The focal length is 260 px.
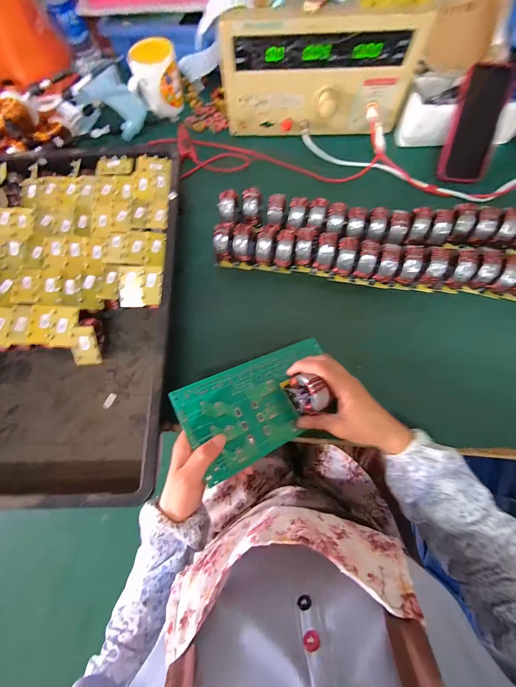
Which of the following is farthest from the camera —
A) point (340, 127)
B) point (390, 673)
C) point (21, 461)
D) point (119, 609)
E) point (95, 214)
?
point (340, 127)

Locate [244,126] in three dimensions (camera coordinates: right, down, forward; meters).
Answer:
(-0.026, -0.433, 0.527)

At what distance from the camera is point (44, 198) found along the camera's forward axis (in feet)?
1.45

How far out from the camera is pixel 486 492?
300 millimetres

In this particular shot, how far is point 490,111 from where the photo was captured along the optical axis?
460 mm

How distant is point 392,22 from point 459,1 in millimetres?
255

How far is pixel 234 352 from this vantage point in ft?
1.78

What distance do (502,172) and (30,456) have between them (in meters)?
1.00

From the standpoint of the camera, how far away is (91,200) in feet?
1.44

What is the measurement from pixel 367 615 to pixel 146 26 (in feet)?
3.44

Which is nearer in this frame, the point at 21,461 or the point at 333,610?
the point at 333,610

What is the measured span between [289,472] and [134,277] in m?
0.44

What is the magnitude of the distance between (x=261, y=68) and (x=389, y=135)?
277 millimetres

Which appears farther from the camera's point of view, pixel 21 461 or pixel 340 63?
pixel 340 63

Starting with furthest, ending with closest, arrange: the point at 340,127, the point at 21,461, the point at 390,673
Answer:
the point at 340,127 > the point at 21,461 > the point at 390,673

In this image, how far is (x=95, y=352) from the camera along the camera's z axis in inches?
15.01

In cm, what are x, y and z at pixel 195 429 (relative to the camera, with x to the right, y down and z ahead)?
(-7.2, 9.9, 30.6)

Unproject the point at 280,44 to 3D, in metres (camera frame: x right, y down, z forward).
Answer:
(0.035, -0.460, 0.407)

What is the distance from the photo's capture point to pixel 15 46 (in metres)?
0.50

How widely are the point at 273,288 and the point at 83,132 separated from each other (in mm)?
496

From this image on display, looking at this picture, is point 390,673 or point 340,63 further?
point 340,63

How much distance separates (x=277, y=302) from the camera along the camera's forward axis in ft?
1.77

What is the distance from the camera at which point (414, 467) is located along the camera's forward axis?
293 millimetres
